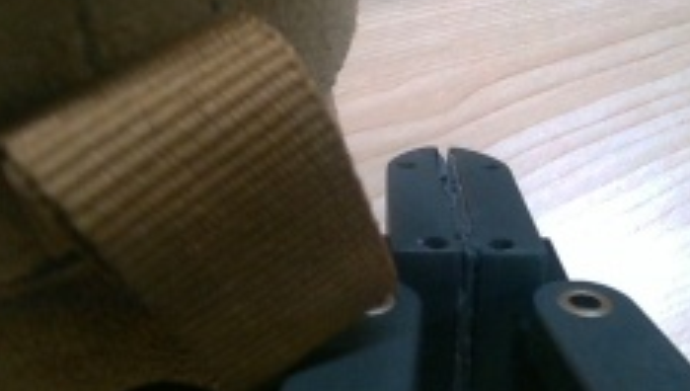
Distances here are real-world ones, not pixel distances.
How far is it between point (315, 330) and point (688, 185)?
0.172 m

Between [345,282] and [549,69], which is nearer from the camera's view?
[345,282]

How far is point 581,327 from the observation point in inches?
2.74

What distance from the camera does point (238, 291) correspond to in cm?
6.1

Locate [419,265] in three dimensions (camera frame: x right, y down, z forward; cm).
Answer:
(1.0, 0.9, 8.4)

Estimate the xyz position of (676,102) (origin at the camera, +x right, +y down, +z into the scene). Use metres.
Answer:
(0.118, -0.033, 0.220)

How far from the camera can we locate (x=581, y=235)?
0.598 ft

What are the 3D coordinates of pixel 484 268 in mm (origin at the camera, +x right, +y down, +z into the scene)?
(18, 10, 83)

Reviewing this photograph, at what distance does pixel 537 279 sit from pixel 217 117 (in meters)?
0.050

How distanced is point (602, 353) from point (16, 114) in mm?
61

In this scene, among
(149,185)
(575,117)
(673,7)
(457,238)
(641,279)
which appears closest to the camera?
(149,185)

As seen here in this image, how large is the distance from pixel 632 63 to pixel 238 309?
0.703 feet

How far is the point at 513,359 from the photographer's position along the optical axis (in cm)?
8.4

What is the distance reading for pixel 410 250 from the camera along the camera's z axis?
0.085 metres

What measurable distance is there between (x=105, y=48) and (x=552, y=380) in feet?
0.184

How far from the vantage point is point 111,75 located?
6.2 centimetres

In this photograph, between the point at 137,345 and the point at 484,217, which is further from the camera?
the point at 484,217

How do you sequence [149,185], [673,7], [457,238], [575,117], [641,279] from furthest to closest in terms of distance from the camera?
1. [673,7]
2. [575,117]
3. [641,279]
4. [457,238]
5. [149,185]

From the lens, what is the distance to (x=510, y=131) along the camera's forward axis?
0.206m

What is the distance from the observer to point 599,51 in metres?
0.234

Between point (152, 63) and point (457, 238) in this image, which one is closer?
point (152, 63)

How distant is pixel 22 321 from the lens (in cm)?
7.1
